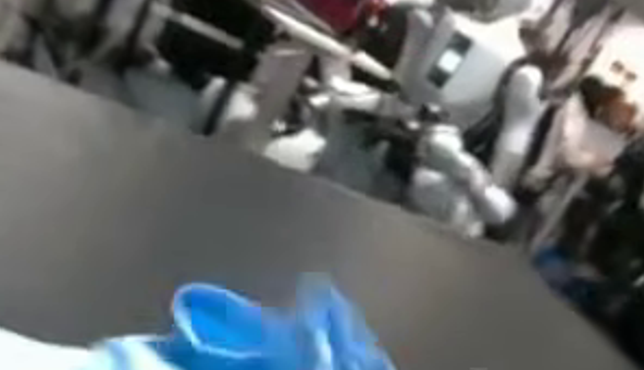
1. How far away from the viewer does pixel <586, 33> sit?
About 2.52 m
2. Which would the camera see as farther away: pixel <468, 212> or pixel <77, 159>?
Pixel <468, 212>
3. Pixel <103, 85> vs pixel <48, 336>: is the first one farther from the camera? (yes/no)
Yes
